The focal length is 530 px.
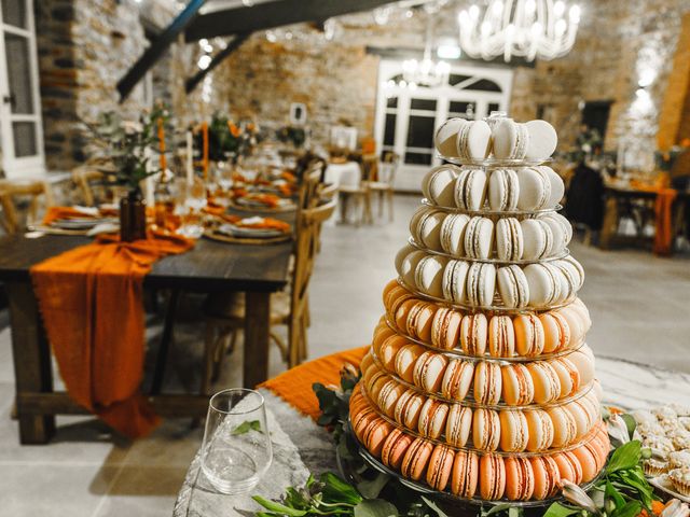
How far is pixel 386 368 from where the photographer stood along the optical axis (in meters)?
0.79

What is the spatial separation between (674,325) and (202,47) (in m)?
7.35

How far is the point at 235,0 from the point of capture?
28.1 feet

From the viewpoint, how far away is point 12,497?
5.81ft

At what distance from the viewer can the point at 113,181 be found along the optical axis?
1.96 metres

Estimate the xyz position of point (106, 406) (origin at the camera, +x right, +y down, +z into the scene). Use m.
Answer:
(-0.85, 0.53, 1.90)

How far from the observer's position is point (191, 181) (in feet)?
7.61

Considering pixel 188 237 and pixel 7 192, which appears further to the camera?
pixel 7 192

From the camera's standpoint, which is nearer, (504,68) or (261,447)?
(261,447)

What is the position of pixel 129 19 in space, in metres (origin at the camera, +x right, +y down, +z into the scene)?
(-2.11, -2.35, 5.23)

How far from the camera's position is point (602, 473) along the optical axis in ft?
2.53

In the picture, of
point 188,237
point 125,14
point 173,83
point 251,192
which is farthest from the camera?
point 173,83

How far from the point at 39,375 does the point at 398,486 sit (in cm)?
167

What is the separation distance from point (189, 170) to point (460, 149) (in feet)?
5.96

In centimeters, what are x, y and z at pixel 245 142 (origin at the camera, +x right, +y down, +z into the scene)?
(-69, -80, 368)

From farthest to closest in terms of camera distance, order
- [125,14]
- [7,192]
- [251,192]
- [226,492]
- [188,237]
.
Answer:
1. [125,14]
2. [251,192]
3. [7,192]
4. [188,237]
5. [226,492]

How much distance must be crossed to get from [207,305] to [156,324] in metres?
1.03

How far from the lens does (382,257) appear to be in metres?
5.20

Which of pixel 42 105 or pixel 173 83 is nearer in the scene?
pixel 42 105

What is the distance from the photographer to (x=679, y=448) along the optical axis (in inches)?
34.2

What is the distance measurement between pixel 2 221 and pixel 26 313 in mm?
840

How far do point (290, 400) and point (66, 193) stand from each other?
3.88 metres

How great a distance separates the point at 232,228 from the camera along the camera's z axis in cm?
227
